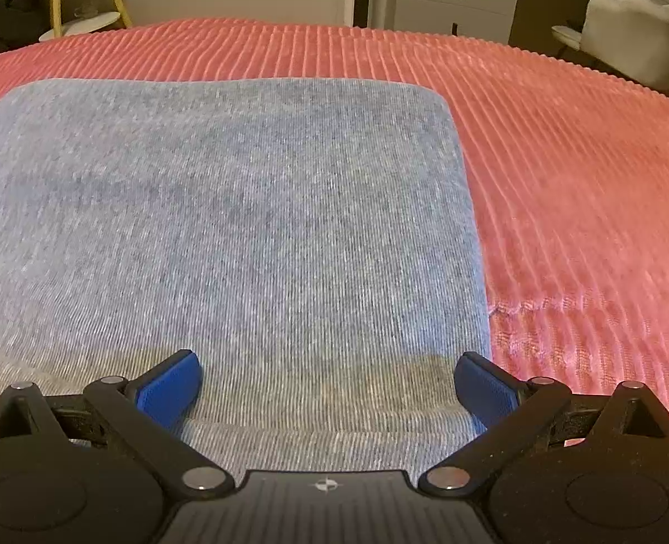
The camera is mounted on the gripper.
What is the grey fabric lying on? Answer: The grey fabric is lying on a pinkish-red ribbed cover.
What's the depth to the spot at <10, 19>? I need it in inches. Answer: 43.2 inches
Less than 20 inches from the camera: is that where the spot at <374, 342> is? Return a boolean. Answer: true
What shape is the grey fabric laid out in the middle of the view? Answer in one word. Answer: rectangular
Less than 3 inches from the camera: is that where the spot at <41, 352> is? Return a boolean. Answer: false
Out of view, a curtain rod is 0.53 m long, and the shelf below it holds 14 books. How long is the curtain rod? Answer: 0.53 m
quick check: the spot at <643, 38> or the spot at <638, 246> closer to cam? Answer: the spot at <638, 246>
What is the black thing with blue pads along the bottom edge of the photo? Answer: a robot gripper
